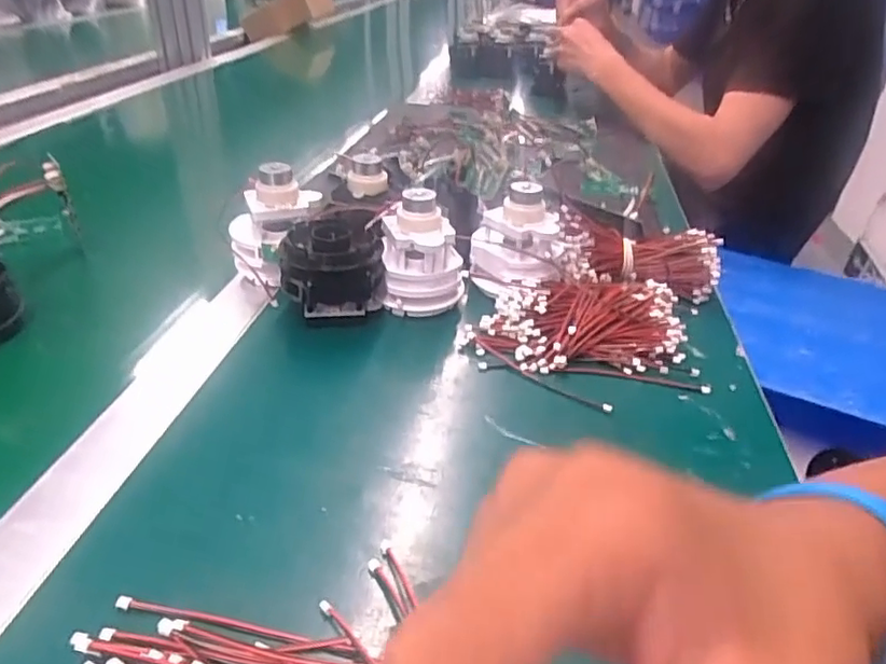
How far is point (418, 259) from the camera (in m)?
0.433
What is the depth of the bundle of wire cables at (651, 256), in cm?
51.4
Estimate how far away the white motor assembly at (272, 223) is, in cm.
47.8
